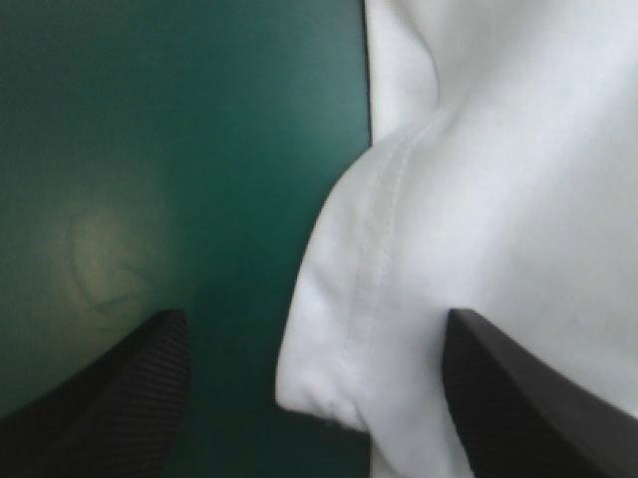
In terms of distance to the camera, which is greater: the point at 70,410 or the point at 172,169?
The point at 172,169.
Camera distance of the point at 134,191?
0.127 m.
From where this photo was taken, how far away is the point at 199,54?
0.128 m.
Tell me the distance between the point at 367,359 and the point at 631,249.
0.074 m.
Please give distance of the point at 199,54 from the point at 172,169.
0.031 m.
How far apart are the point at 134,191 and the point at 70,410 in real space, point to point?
0.064 m.
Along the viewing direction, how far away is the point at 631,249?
0.129 m.
